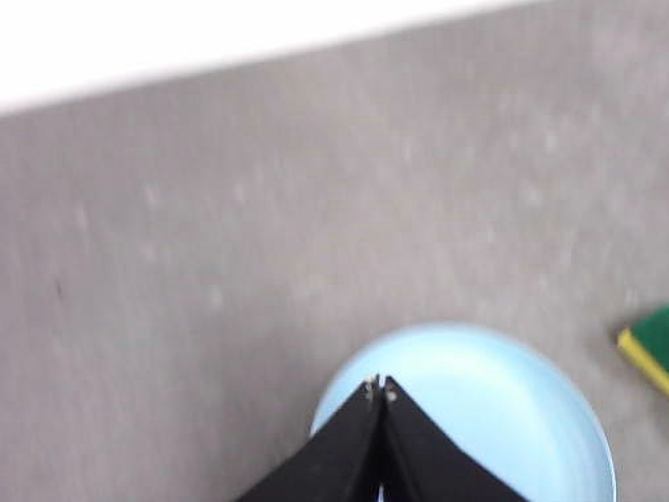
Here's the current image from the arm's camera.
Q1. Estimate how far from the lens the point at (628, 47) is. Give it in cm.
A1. Depth: 78.9 cm.

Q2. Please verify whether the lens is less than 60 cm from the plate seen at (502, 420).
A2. Yes.

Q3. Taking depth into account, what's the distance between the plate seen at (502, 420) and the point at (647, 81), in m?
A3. roughly 0.529 m

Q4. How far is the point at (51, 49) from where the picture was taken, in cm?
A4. Estimated at 67.3 cm.

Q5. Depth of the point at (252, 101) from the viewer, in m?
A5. Its depth is about 0.716 m.

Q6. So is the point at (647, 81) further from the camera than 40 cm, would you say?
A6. Yes.

